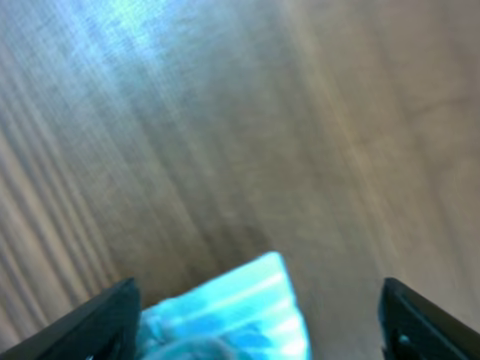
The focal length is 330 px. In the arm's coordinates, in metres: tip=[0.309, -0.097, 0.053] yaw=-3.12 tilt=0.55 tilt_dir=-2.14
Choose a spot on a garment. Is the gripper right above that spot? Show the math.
Garment: at (234, 320)
Spot straight below the gripper: (216, 249)
Offset right in the image: about 0.004 m
Offset up in the image: about -0.027 m
Image right, in the arm's axes = (cos(yaw), sin(yaw)) = (cos(-3.12), sin(-3.12)) = (-1.000, -0.022)
Image up, in the arm's axes = (-sin(yaw), cos(yaw)) = (0.022, -1.000)
Move = offset right * image right + offset up * image up = 0.004 * (-1.000, -0.022) + (-0.027) * (0.022, -1.000) = (-0.005, 0.027) m
Target = tip + move = (0.309, -0.097) + (-0.005, 0.027) = (0.304, -0.070) m
Distance to move = sqrt((-0.005)^2 + 0.027^2) = 0.027 m
Lined up (within 0.02 m)? 0.027 >= 0.02, so no
